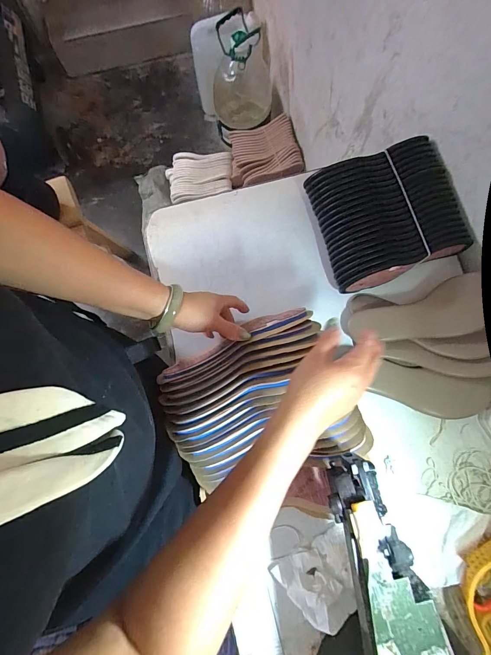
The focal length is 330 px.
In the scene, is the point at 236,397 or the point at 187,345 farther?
the point at 187,345

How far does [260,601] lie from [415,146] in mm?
767

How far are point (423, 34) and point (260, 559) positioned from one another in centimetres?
88.6

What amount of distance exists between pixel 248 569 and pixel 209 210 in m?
0.59

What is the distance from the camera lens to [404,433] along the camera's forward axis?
0.54m

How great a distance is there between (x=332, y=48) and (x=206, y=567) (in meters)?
1.06

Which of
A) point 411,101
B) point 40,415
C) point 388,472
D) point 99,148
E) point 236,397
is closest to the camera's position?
point 40,415

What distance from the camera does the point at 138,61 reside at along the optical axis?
1.54 m

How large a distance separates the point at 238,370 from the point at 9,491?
1.162ft

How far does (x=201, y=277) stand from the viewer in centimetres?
58.5

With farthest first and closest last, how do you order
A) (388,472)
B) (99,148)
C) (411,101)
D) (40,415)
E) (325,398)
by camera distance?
(99,148), (411,101), (388,472), (325,398), (40,415)

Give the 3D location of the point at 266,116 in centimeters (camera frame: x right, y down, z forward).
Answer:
(8.0, -80.8, 128.1)

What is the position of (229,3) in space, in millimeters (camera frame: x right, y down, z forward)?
(-64, -1311, 1355)

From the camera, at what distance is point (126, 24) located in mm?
1463

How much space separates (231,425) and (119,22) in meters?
1.84

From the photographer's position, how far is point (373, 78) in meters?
0.70

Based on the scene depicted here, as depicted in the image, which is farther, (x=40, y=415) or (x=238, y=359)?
(x=238, y=359)

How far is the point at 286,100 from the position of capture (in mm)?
1294

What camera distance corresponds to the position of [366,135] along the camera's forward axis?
79.2cm

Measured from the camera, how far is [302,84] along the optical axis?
42.00 inches

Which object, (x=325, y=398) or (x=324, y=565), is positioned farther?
(x=324, y=565)

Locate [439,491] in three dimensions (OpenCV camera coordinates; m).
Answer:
(0.302, 0.255, 0.520)

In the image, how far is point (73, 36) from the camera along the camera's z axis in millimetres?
1470
